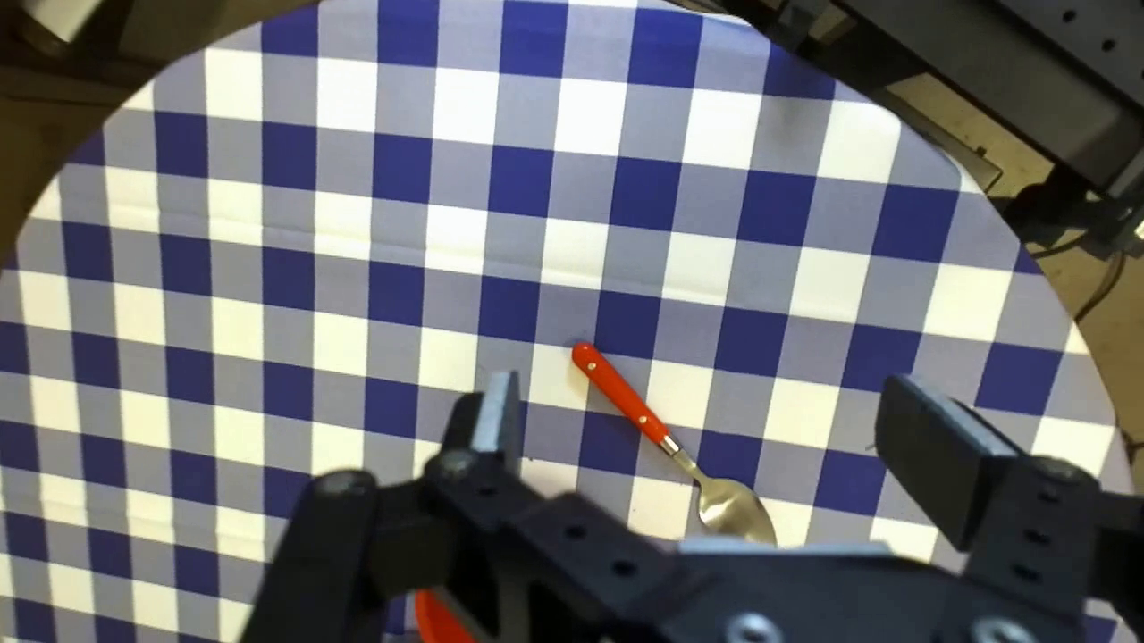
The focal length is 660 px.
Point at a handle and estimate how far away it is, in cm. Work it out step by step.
Pixel: (590, 360)
Endpoints: (575, 345), (666, 444)
Apparent size = sqrt((666 - 575)^2 + (444 - 345)^2) = 134 px
Physical size ≈ 9.2 cm
Distance = focal length * physical size / apparent size = 660 * 9.2 / 134 = 45.3 cm
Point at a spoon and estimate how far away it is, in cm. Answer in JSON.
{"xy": [733, 514], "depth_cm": 45.3}
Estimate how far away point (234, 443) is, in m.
0.51
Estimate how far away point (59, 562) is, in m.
0.56
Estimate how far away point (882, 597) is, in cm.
8.8
